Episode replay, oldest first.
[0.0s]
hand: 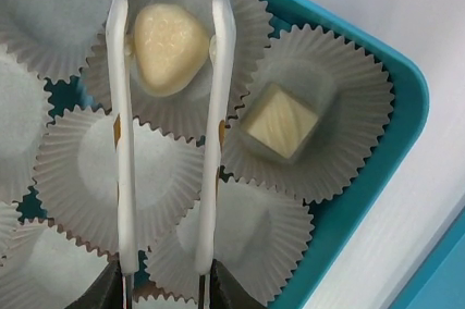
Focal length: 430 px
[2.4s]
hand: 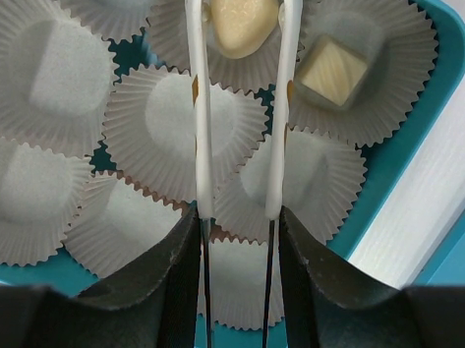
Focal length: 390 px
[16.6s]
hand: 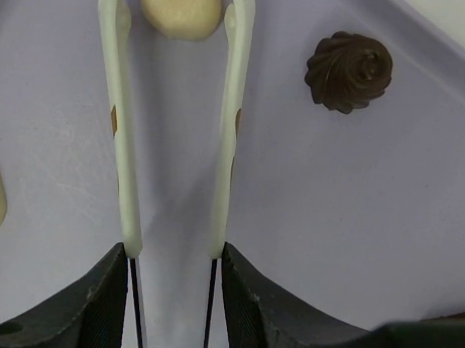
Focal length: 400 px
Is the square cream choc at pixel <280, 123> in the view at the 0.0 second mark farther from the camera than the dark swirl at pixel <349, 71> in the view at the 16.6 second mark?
Yes
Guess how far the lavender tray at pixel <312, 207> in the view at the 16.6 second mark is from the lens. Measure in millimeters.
About 162 mm
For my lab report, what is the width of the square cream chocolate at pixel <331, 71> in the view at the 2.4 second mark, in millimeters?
About 26 mm
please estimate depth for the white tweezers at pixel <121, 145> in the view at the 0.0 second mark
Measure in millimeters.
About 136 mm
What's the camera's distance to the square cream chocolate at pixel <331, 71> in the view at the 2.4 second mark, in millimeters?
About 179 mm
